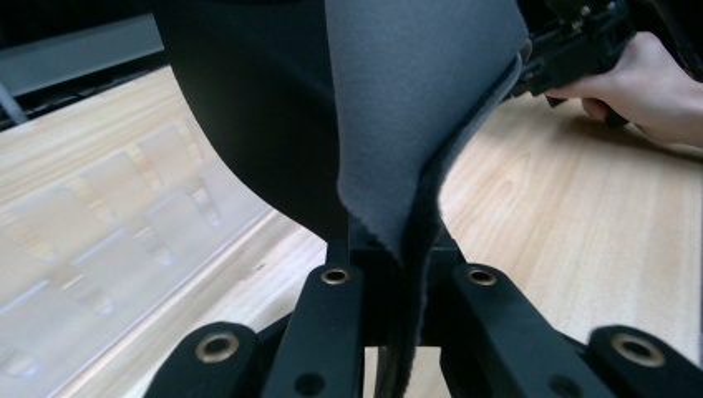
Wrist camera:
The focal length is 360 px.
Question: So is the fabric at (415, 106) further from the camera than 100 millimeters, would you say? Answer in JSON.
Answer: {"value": false}

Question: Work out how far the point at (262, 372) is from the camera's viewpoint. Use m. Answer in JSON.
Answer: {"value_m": 0.062}

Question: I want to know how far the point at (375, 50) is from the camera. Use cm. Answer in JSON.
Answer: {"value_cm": 6.4}

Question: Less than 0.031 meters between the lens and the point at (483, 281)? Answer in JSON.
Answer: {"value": false}

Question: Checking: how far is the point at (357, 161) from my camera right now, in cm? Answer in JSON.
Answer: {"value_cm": 7.1}

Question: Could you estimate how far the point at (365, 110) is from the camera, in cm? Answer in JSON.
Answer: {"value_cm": 6.8}

